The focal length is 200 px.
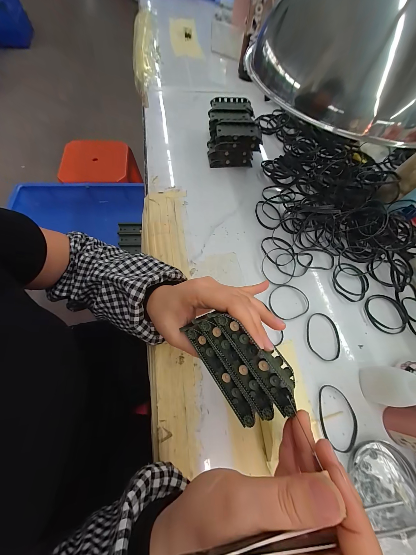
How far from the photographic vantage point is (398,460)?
9.30 inches

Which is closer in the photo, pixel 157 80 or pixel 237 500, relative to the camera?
pixel 237 500

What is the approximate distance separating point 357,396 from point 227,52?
98.1 centimetres

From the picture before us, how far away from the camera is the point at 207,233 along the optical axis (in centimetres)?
36.3

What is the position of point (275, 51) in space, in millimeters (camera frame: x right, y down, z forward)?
(84, -280, 247)

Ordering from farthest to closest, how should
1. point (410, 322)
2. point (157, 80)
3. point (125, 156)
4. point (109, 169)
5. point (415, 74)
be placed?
point (109, 169)
point (125, 156)
point (157, 80)
point (410, 322)
point (415, 74)

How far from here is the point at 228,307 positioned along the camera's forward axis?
0.567ft

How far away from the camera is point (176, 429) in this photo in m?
0.24

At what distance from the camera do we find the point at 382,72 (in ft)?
0.71

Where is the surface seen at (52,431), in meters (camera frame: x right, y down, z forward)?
(-0.251, 0.248, 0.322)

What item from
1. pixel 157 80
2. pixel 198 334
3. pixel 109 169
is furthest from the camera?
pixel 109 169

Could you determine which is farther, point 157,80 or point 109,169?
point 109,169

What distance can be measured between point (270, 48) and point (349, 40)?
0.09 meters

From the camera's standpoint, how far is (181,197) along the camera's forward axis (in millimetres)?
395

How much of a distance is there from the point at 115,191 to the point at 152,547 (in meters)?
0.80

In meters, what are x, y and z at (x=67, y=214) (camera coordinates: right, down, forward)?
(-0.517, -0.231, 0.735)

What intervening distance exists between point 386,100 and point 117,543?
463 mm

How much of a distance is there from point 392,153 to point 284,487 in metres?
0.68

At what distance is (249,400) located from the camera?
16.3cm

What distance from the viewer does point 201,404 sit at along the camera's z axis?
0.821 ft

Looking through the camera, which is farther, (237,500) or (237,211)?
(237,211)

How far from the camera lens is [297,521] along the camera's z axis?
10.3cm

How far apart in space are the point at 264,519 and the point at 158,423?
0.543 feet
